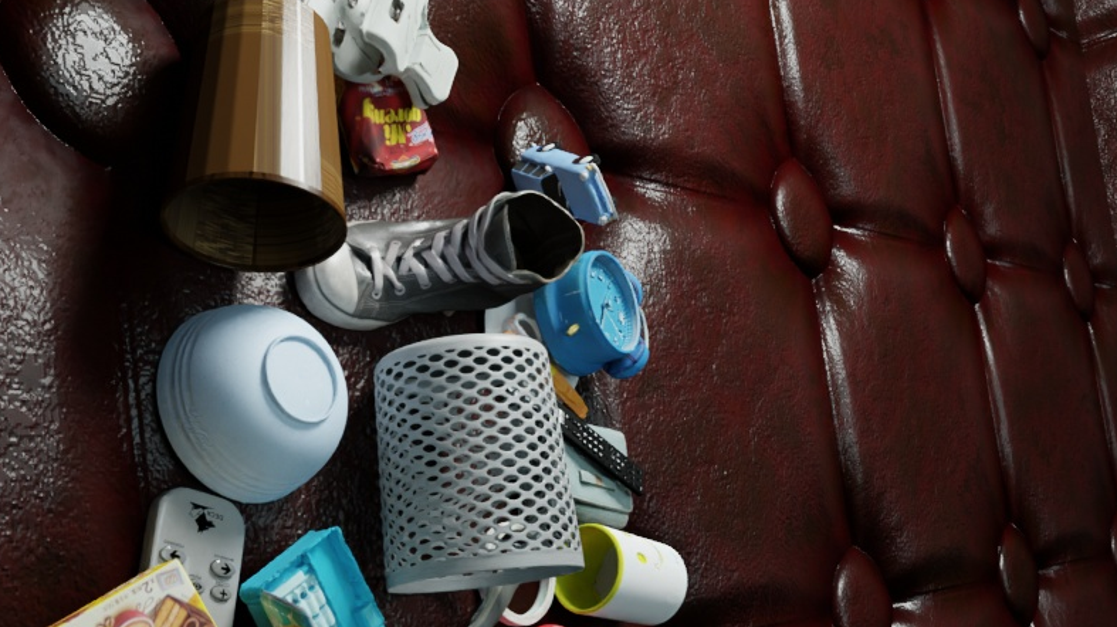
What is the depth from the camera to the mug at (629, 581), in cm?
120.8
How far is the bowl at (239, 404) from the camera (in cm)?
94.7
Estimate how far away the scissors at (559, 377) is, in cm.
121.7
